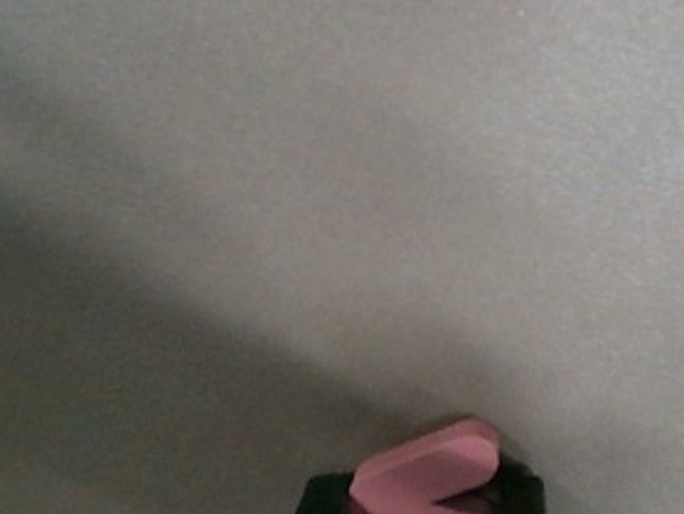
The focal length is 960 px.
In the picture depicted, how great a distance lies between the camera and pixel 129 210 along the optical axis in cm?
15.7

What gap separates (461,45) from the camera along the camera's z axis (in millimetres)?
145

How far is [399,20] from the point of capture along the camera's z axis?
0.14 meters

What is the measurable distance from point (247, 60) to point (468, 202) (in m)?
0.04

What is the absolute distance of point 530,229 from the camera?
0.492 feet

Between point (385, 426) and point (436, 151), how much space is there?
1.82 inches

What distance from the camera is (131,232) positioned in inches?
6.19

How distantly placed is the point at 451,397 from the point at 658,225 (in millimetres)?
44

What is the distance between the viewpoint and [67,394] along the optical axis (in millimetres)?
164

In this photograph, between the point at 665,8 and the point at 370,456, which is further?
the point at 370,456

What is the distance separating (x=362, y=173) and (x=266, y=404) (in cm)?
4.1

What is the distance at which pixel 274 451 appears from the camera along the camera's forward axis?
16.2cm

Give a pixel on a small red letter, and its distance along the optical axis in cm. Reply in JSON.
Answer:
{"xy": [429, 478], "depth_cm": 15.0}

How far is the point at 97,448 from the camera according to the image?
0.543 feet

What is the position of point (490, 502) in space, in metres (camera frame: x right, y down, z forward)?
(0.024, 0.040, 0.155)

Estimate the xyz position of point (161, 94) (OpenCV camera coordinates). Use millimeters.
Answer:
(-28, -25, 152)

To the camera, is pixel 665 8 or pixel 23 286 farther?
pixel 23 286
